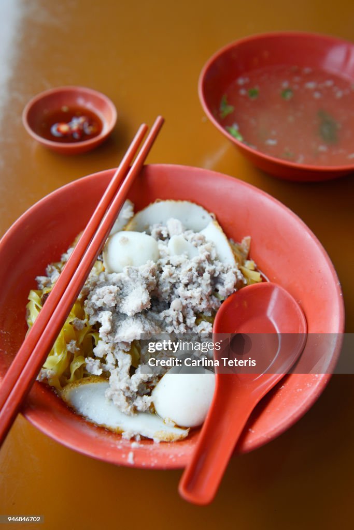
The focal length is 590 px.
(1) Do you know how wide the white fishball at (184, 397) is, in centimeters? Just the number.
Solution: 3.4
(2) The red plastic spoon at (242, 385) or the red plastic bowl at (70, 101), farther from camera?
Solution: red plastic bowl
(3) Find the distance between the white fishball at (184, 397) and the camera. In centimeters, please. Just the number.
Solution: 31.3
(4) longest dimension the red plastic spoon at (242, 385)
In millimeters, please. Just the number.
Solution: 129
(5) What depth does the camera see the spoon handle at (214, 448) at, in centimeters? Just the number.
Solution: 28.9
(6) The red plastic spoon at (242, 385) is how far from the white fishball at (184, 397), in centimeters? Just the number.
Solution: 3.6
